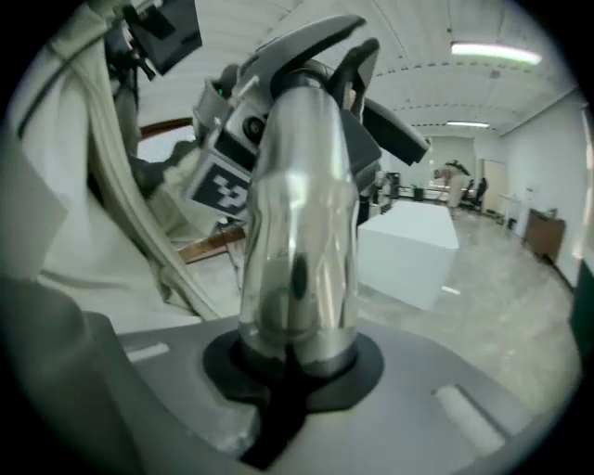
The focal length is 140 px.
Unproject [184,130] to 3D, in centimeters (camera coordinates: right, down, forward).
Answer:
(-102.0, -95.1, 86.2)

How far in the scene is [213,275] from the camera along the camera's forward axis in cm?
167.8

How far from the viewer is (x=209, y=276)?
1662 millimetres

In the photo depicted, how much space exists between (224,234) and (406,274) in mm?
2830

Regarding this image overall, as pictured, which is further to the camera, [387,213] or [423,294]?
[387,213]

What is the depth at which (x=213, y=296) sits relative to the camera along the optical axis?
4.255 feet

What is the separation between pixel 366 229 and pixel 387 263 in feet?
1.00

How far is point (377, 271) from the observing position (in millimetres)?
1040

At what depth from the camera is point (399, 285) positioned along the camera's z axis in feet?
2.99

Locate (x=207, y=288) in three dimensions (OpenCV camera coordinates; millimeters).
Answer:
(-1061, 616, 1415)

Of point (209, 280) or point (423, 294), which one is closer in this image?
point (423, 294)

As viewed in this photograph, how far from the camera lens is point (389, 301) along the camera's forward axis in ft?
3.13

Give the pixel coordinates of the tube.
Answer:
[291, 357]

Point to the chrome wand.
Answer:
(298, 232)

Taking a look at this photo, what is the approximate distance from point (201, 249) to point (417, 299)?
10.149 ft

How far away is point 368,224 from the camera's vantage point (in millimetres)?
1069

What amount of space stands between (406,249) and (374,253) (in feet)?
0.81

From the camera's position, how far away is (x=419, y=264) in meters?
0.75
